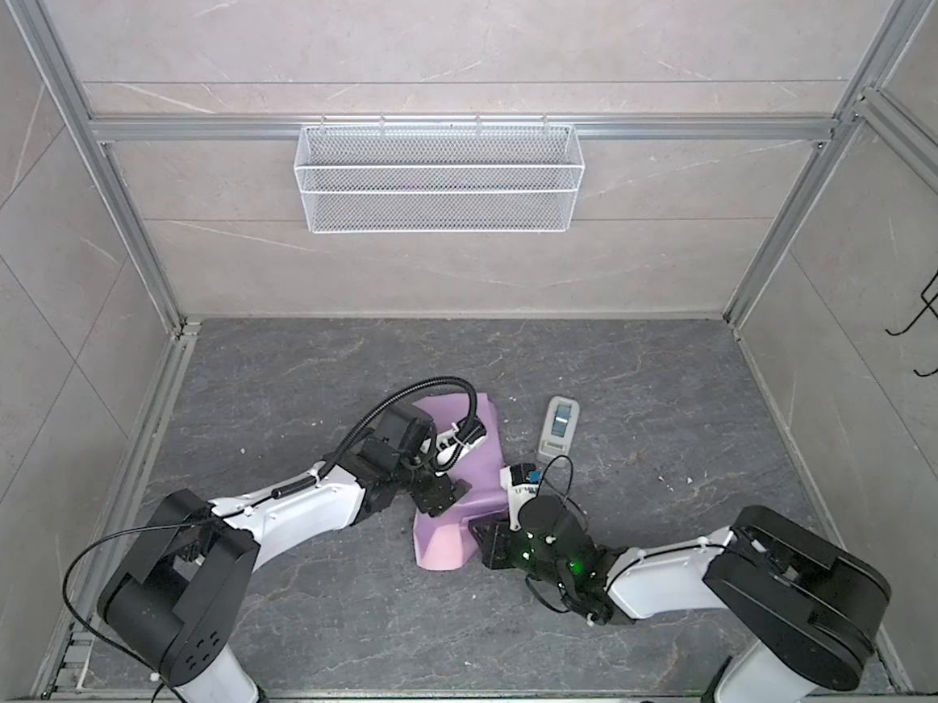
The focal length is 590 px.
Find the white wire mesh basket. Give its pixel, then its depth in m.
(531, 184), 0.901 m
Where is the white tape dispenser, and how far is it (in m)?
(558, 430), 1.009 m
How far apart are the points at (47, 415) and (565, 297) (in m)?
0.949
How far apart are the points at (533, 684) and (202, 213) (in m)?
0.939
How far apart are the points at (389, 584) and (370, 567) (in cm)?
4.1
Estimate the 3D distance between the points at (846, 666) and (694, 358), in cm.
79.5
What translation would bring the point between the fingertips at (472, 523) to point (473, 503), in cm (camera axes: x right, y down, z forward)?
-0.1, -3.7, -2.6
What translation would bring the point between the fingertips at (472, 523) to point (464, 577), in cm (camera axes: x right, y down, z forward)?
-1.4, 7.6, -1.9
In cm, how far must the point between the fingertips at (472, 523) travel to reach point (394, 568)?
13.6
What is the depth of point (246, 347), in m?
1.187
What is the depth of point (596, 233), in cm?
110.6
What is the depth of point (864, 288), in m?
0.925
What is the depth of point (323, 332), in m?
1.211
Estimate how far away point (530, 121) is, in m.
0.918
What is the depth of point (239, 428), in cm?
106.1
